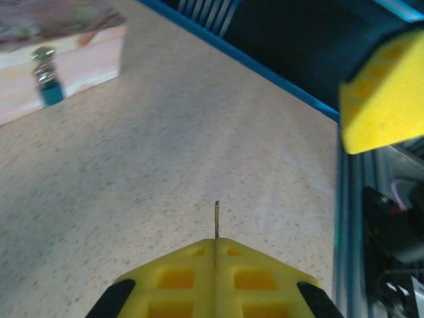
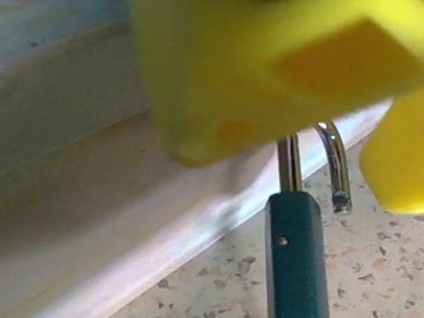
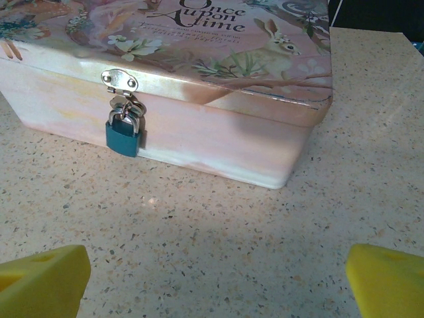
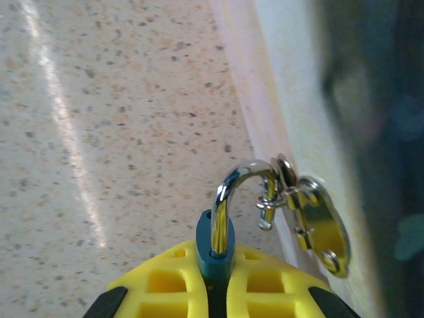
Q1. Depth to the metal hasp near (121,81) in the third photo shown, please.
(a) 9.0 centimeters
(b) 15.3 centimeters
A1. b

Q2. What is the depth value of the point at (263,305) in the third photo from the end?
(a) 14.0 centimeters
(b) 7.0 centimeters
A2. a

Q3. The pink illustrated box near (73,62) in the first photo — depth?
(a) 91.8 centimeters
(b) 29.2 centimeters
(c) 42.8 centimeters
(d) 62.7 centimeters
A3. b

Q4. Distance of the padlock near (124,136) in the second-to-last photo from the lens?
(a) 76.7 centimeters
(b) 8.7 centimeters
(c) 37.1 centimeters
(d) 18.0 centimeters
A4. d

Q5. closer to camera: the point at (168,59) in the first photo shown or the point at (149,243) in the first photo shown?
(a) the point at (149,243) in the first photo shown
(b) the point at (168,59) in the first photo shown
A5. a

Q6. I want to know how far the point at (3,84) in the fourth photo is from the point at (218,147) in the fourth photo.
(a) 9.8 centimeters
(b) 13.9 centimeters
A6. a

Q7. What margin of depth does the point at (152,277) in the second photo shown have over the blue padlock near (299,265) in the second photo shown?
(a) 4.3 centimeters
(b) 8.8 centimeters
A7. a

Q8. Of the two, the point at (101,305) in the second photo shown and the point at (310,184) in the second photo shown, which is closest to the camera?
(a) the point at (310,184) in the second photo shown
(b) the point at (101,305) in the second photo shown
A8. b

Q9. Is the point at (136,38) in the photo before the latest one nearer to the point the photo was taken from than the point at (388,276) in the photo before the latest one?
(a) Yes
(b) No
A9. b

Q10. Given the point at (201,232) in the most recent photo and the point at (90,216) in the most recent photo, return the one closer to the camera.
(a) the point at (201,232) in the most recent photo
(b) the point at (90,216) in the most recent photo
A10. a

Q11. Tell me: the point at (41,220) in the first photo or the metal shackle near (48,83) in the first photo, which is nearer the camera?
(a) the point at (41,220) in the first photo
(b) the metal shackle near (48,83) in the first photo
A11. a

